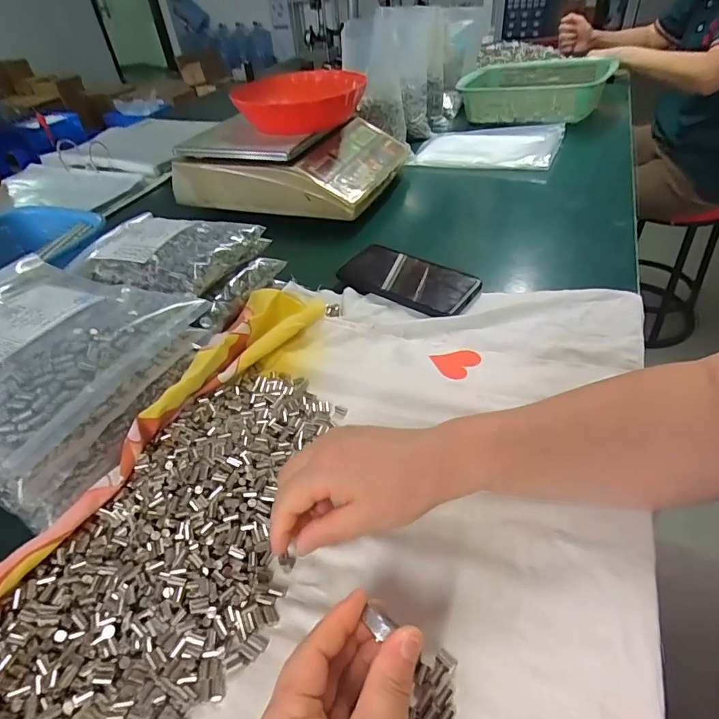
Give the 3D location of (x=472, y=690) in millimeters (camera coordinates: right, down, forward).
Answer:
(60, 177, 245)

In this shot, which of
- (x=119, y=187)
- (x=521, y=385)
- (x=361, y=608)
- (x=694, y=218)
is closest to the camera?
(x=361, y=608)

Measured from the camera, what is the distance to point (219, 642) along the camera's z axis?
27.0 cm

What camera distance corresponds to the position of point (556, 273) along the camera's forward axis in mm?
545

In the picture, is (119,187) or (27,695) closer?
(27,695)

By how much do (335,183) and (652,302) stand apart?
1355 mm

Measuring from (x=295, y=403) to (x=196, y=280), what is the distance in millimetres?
149

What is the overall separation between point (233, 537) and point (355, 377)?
0.583 feet

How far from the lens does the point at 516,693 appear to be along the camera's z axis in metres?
0.24

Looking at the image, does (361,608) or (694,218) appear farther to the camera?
(694,218)

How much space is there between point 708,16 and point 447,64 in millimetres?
624

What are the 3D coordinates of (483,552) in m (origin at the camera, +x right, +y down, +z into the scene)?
(0.081, 0.126, 0.298)

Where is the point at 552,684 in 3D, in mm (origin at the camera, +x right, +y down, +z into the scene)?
(103, 174, 245)

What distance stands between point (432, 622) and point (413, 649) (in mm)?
65

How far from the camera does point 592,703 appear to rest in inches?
9.33

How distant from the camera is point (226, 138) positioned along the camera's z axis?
704mm

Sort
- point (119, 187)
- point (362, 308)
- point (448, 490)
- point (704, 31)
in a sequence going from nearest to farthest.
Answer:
1. point (448, 490)
2. point (362, 308)
3. point (119, 187)
4. point (704, 31)

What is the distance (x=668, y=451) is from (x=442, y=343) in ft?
0.73

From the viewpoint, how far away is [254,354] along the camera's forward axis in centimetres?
44.0

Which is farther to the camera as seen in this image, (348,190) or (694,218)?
(694,218)

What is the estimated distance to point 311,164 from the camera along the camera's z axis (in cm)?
66.0

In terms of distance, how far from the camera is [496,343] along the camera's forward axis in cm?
44.6

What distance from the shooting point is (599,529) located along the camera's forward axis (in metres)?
0.30
